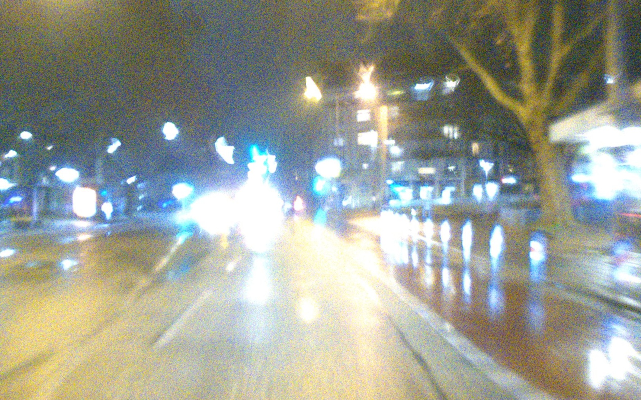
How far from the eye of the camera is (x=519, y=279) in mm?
10806

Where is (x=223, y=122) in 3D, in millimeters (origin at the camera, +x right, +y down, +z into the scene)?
(-10348, -7977, 64230)

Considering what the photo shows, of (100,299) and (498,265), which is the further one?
(498,265)

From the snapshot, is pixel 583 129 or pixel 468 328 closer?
pixel 468 328

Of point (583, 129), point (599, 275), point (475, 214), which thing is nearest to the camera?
point (599, 275)

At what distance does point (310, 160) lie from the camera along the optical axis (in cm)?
5779

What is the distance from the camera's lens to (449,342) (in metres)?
6.11

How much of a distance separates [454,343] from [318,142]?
52096 millimetres

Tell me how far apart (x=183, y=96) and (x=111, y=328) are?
4449 cm

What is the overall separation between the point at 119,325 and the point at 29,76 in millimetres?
34210

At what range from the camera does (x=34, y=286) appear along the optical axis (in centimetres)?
972

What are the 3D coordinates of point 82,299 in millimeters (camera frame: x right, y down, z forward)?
(-3322, 1321, 8350)

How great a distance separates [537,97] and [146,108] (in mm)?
28643

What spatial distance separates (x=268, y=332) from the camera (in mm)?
6451

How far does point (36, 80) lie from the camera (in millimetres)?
35690

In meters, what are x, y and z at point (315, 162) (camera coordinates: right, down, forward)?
(-0.58, -3.79, 64.25)

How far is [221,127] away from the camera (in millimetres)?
65731

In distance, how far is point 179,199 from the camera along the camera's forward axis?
66.0 metres

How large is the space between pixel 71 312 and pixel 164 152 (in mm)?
59992

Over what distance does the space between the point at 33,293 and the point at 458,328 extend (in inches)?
247

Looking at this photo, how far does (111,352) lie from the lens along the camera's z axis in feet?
18.6

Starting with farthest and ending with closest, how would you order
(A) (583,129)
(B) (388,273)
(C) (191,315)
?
(A) (583,129) → (B) (388,273) → (C) (191,315)

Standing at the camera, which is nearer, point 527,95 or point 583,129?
point 583,129
